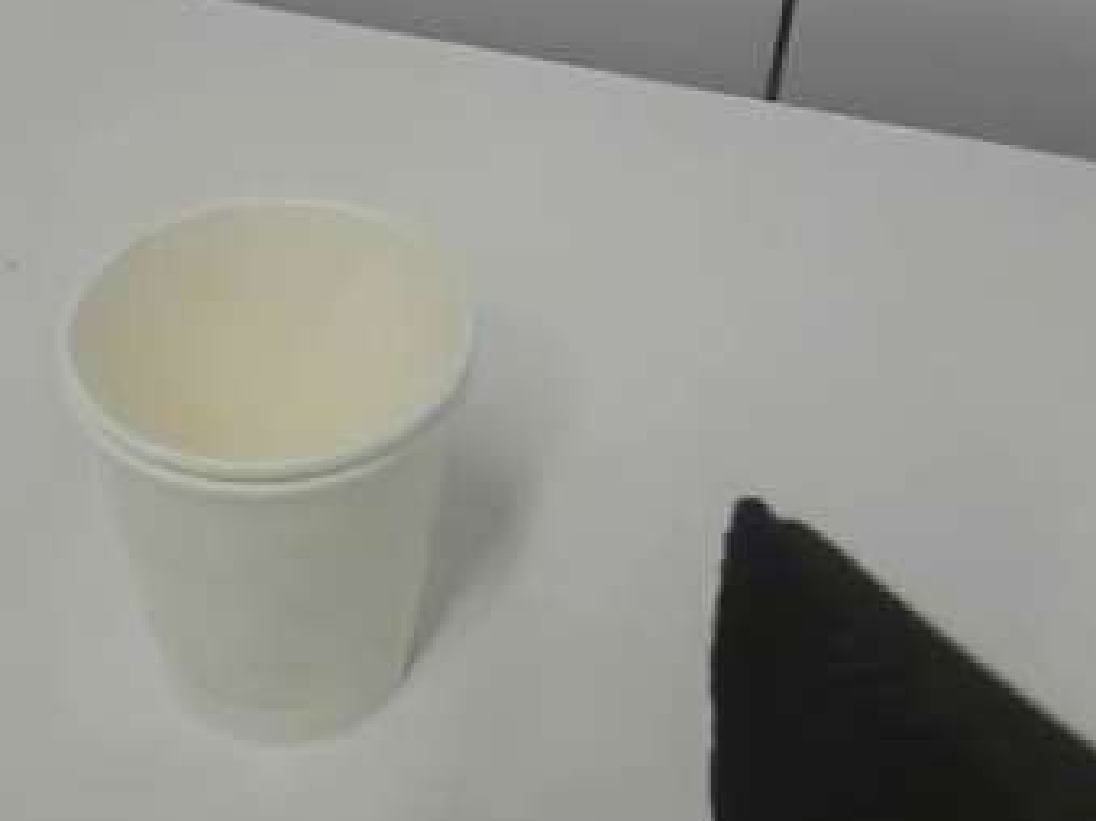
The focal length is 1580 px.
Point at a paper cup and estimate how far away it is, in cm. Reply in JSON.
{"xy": [266, 360], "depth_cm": 31.9}
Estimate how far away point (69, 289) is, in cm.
42.5
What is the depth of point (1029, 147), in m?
0.515
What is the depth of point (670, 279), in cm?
42.4
